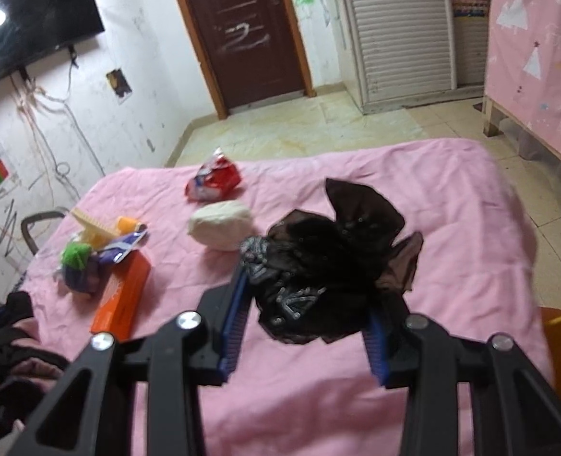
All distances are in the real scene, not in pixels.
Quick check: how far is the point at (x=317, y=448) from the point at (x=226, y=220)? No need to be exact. 17 cm
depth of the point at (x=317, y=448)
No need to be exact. 13 cm
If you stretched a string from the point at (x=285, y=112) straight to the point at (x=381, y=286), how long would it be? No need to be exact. 241 cm
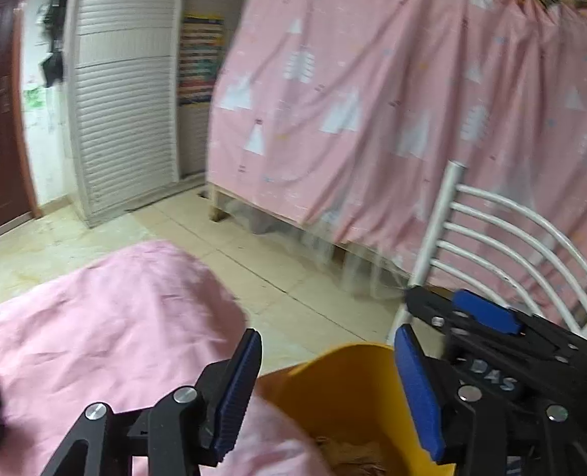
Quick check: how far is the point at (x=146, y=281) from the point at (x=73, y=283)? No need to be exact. 9 cm
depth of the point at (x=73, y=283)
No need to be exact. 26 cm
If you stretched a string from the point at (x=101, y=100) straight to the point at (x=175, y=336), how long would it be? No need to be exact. 189 cm
